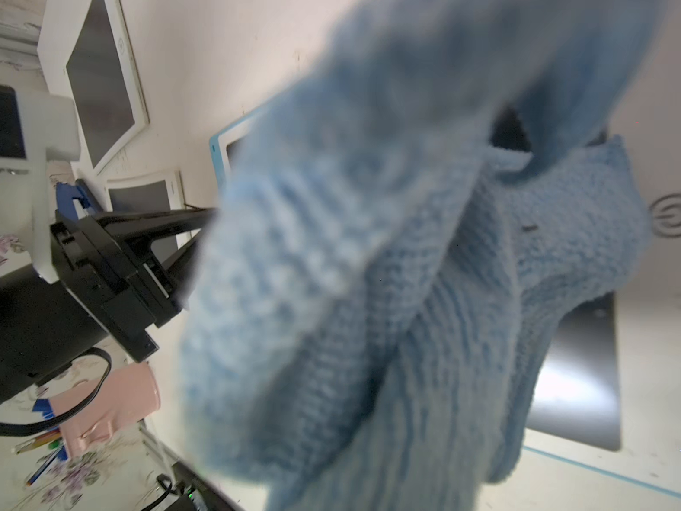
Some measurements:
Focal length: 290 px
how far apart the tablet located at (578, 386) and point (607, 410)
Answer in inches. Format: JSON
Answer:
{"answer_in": 0.5}
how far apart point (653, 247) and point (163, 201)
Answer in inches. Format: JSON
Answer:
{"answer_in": 15.4}
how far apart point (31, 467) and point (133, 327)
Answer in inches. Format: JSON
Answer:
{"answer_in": 24.1}
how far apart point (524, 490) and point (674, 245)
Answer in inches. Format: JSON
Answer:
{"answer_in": 4.9}
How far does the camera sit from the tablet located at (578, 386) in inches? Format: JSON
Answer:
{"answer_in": 4.4}
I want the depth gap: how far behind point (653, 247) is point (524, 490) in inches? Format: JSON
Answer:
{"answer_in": 1.8}
